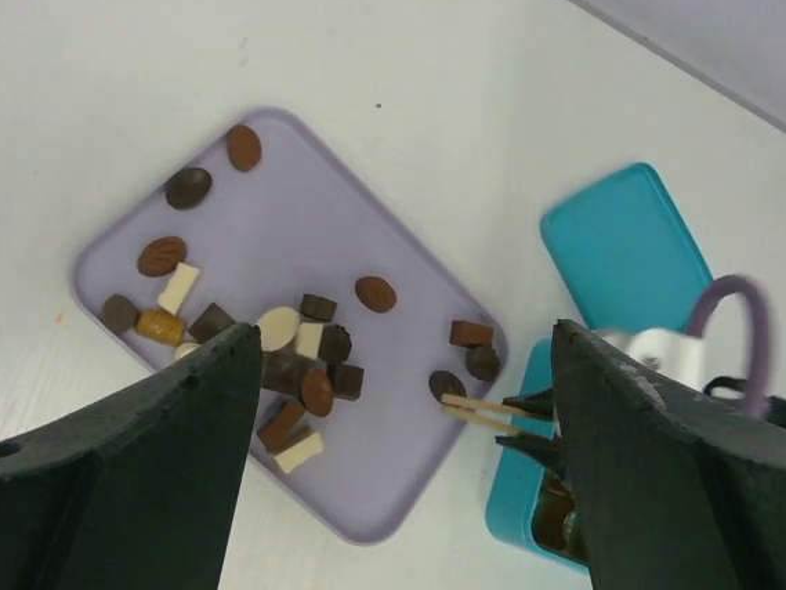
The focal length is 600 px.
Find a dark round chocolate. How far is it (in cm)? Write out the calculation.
Pixel: (185, 189)
Edges: (170, 205), (205, 170)
Apparent size = sqrt((205 - 170)^2 + (205 - 170)^2) = 49 px
True size: about 3.6 cm
Distance from the camera = focal length * true size / apparent size = 600 * 3.6 / 49 = 44.1 cm
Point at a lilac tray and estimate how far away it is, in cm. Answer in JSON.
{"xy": [292, 231], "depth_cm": 47.6}
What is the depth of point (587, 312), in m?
0.591
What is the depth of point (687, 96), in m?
0.744
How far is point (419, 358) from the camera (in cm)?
50.1
